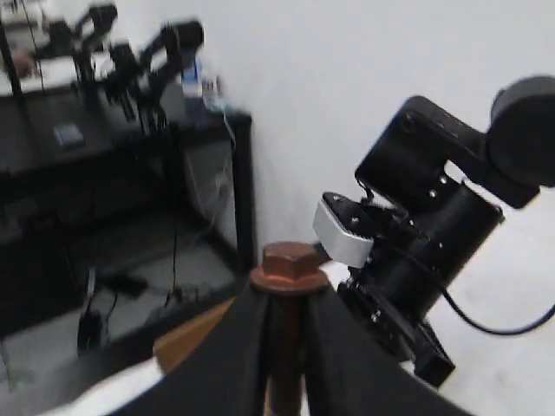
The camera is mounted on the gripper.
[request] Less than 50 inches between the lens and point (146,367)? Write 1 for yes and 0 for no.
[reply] 1
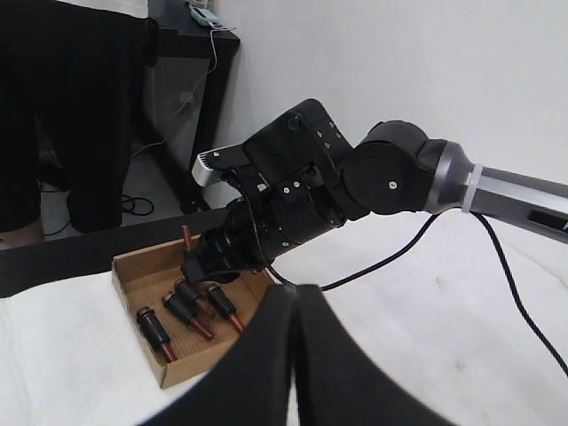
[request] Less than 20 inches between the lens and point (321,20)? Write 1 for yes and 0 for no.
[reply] 0
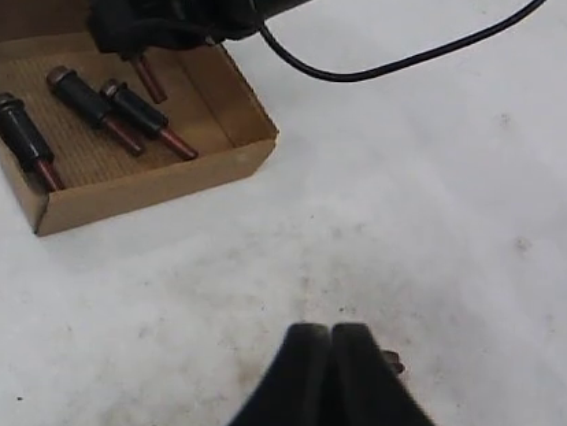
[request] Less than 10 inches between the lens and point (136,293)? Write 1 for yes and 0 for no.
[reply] 0
